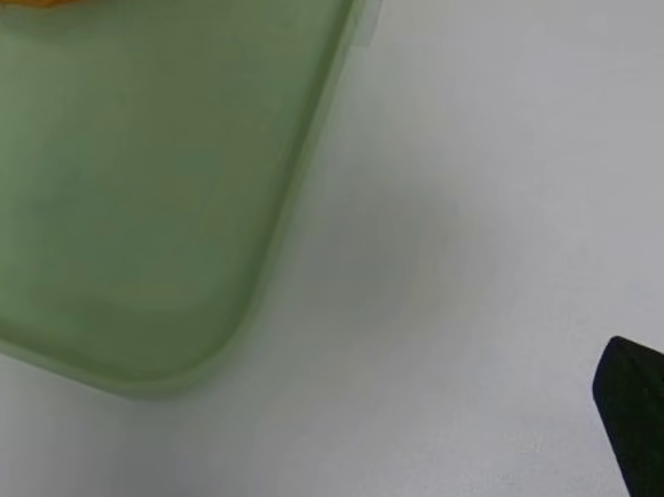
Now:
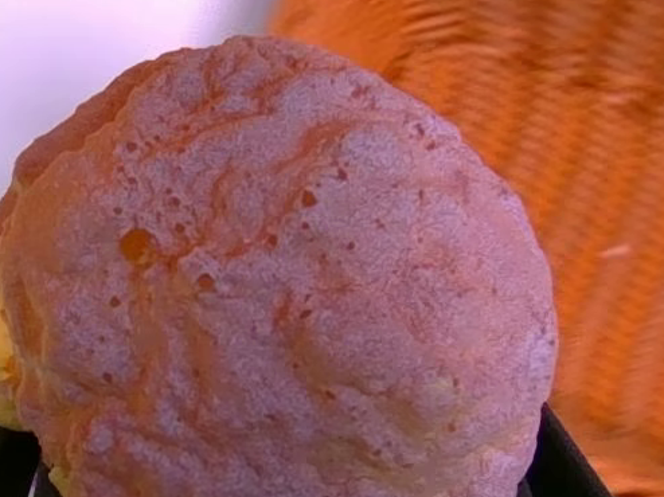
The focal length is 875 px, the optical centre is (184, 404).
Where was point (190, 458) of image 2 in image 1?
moved
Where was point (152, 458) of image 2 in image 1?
moved
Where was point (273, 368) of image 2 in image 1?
out of view
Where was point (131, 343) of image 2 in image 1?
out of view
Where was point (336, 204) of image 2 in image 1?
out of view
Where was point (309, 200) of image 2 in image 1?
out of view
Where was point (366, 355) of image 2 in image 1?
out of view
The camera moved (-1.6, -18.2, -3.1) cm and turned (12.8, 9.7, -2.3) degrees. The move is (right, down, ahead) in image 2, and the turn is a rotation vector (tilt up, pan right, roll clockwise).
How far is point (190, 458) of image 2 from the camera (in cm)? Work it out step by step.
In image 1: it moved, so can't triangulate
Depth by eye ≈ 9.2 cm
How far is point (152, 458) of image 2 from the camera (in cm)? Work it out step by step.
In image 1: it moved, so can't triangulate
Depth by eye ≈ 9.2 cm
